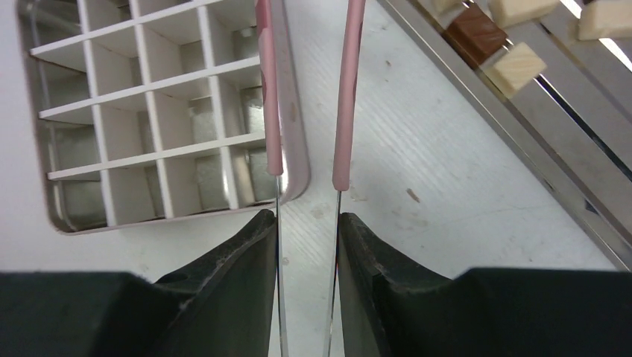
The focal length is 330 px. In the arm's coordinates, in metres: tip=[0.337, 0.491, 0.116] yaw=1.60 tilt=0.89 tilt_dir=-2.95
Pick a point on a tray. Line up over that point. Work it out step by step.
Tray: pixel (133, 118)
Where the gripper would land: (334, 202)
Error right in the image ~ -0.160 m
Error up in the image ~ 0.065 m
Image right, in the arm's axes = (cos(yaw), sin(yaw)) = (cos(1.60), sin(1.60)) = (-0.029, 1.000)
Image up, in the arm's axes = (-sin(yaw), cos(yaw)) = (-1.000, -0.029)
Move = error right * image right + error up * image up = -0.160 * (-0.029, 1.000) + 0.065 * (-1.000, -0.029) = (-0.060, -0.162) m
New position = tip + move = (0.337, 0.491) + (-0.060, -0.162) = (0.277, 0.329) m
Distance to move = sqrt((-0.060)**2 + (-0.162)**2) = 0.173 m
Lined up before moving (within 0.02 m)? 0.173 >= 0.02, so no
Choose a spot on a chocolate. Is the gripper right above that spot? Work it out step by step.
Chocolate: pixel (472, 33)
Where the gripper would land: (334, 202)
Error right in the image ~ 0.093 m
Error up in the image ~ 0.113 m
Image right, in the arm's axes = (cos(yaw), sin(yaw)) = (cos(1.60), sin(1.60)) = (-0.029, 1.000)
Image up, in the arm's axes = (-sin(yaw), cos(yaw)) = (-1.000, -0.029)
Move = error right * image right + error up * image up = 0.093 * (-0.029, 1.000) + 0.113 * (-1.000, -0.029) = (-0.116, 0.090) m
New position = tip + move = (0.337, 0.491) + (-0.116, 0.090) = (0.221, 0.581) m
Distance to move = sqrt((-0.116)**2 + 0.090**2) = 0.147 m
Lined up (within 0.02 m)? 0.147 >= 0.02, so no
